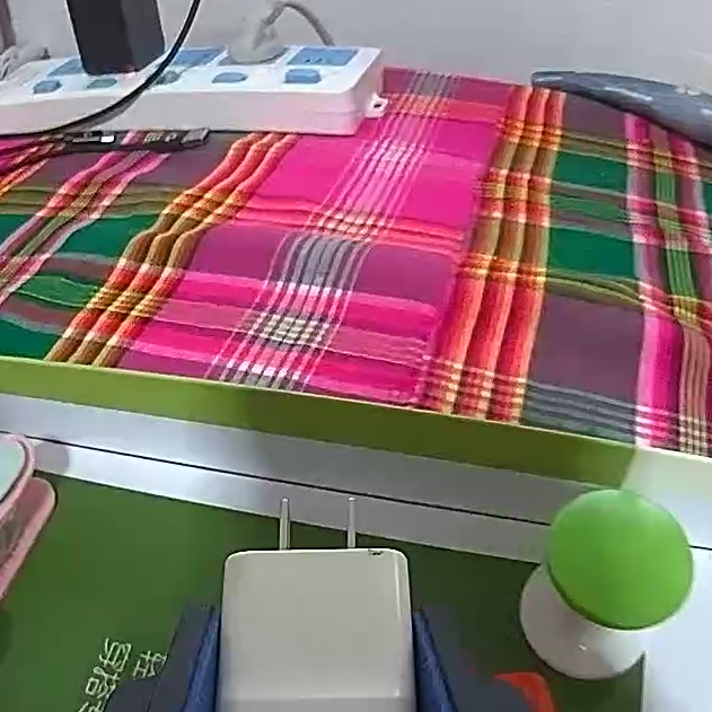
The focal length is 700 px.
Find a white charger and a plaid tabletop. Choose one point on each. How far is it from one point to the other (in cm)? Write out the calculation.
White charger: at (318, 666), depth ≈ 10.6 cm
Plaid tabletop: at (350, 260), depth ≈ 24.3 cm
Gap in the image plane ≈ 10.3 cm
Depth gap = 24.3 - 10.6 = 13.7 cm
Straight-line distance = sqrt(gap in the image plane^2 + depth gap^2) = sqrt(10.3^2 + 13.7^2) = 17.1 cm
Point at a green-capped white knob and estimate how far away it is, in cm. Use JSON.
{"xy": [607, 583], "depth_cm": 12.8}
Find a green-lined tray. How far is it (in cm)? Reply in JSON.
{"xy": [269, 416], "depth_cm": 16.8}
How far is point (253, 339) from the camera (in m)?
0.23
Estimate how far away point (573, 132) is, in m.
0.32
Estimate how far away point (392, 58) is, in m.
0.49
